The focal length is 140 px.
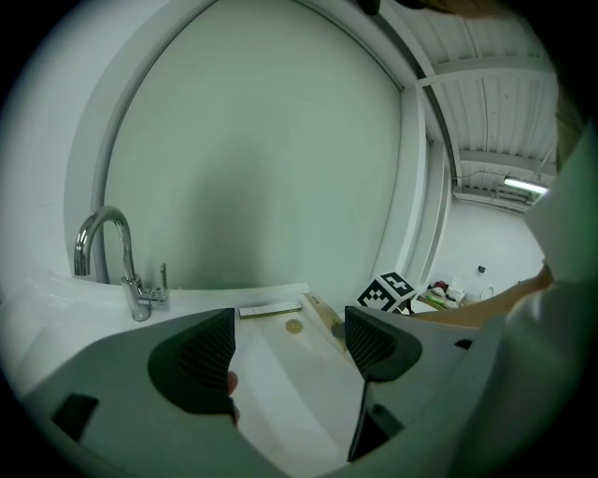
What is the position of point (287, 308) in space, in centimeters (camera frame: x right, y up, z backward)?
(-2.7, -22.2, -42.0)

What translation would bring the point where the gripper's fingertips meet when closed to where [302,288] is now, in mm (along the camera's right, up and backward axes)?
(16, -131, -399)

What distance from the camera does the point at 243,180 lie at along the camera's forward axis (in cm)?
43.3

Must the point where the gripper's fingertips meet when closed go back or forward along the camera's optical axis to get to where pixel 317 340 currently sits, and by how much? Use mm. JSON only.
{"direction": "forward", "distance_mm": 215}

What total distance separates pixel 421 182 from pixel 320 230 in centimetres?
98.7

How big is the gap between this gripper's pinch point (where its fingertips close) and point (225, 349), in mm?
67

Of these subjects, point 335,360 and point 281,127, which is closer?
point 335,360

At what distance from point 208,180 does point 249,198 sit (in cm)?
14.1

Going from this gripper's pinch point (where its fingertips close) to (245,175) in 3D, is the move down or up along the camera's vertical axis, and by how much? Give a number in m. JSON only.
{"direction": "up", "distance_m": 0.264}

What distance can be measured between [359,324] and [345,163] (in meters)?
0.715

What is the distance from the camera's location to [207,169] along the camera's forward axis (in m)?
0.370

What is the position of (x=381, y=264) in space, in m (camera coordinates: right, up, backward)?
(0.661, -0.201, -0.984)

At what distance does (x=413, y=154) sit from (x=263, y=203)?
1.146 meters

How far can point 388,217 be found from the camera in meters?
0.946

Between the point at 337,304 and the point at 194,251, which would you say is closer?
the point at 194,251

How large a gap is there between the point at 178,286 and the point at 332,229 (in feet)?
2.259

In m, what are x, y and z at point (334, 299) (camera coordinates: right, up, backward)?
(0.247, -0.393, -0.858)

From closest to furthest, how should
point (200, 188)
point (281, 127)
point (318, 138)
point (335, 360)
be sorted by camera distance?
point (335, 360) → point (200, 188) → point (281, 127) → point (318, 138)

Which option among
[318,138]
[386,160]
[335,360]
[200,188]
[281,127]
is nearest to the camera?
[335,360]

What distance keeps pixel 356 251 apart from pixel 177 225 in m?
0.891

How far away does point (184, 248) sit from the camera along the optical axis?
39.3 centimetres

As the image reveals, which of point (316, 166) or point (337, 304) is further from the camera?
point (337, 304)

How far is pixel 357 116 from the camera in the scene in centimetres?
58.3

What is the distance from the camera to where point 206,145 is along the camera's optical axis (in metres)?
0.346

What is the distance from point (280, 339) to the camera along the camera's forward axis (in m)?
0.317

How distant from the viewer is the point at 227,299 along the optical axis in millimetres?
364

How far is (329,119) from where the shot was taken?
20.28 inches
